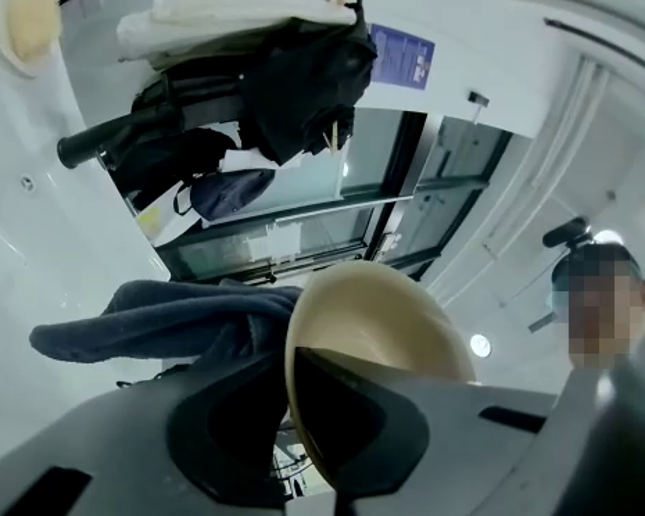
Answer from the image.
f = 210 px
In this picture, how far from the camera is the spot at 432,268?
Estimated at 4.42 m.
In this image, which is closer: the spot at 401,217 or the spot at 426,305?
The spot at 426,305, by the look of it.
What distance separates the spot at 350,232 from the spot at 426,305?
My estimate is 2.34 m.
